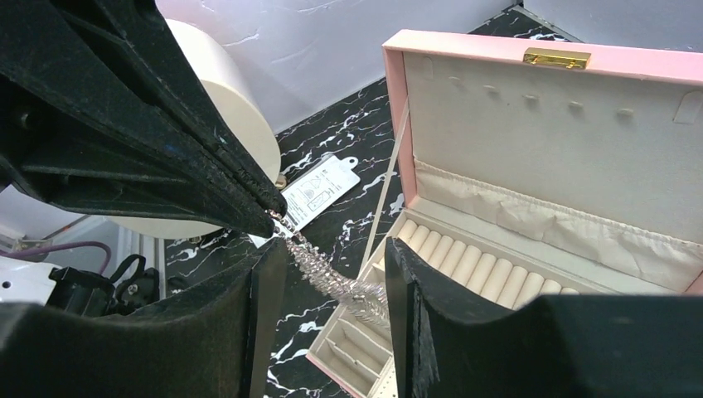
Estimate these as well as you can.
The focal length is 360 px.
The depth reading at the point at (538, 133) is 244 millimetres.
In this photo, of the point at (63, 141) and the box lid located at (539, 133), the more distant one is the box lid located at (539, 133).
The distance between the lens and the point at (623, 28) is 473 millimetres.
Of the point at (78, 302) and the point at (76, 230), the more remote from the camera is the point at (76, 230).
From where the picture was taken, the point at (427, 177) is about 341 millimetres away.
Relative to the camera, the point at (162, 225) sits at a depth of 474 millimetres.
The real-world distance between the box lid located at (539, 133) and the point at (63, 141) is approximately 256 millimetres.
